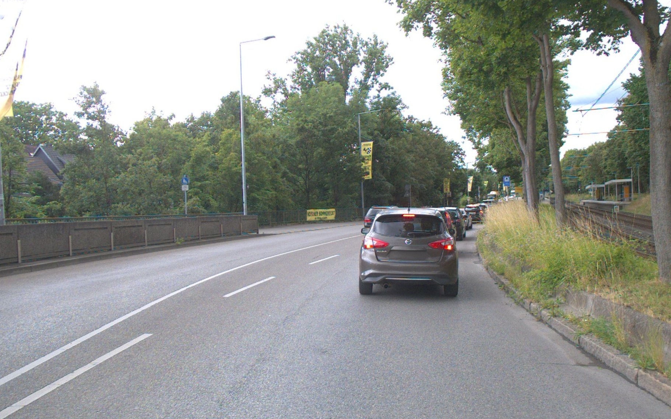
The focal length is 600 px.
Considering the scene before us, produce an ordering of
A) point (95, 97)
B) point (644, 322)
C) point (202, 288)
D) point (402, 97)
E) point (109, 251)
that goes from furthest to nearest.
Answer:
point (402, 97) > point (95, 97) > point (109, 251) > point (202, 288) > point (644, 322)

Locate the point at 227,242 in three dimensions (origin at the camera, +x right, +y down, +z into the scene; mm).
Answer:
(-4599, 1328, 25529)

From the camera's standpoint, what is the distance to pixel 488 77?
800 inches

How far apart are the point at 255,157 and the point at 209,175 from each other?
5288 millimetres

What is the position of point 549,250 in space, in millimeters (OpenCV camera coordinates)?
(3537, 652, 9766)

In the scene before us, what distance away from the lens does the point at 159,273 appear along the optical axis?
1377 cm

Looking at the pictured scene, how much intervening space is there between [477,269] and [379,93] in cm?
6426

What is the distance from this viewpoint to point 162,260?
55.9 ft

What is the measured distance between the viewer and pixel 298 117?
2599 inches

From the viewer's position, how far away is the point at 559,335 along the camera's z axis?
287 inches

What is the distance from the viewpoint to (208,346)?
264 inches

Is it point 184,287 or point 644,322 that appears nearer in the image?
point 644,322

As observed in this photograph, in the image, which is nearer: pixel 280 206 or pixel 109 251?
pixel 109 251

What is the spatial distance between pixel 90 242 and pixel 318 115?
153 ft

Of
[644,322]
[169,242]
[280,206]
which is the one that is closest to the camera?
[644,322]

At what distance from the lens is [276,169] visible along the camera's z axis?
5507 cm

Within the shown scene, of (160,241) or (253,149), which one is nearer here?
(160,241)

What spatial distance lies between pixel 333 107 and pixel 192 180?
20838 millimetres

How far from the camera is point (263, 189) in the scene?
46367 millimetres

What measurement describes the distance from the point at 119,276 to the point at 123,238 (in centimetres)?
619

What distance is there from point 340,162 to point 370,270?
46.3 meters

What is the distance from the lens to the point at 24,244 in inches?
575

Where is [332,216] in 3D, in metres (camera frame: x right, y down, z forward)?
(-0.25, 0.63, 53.71)
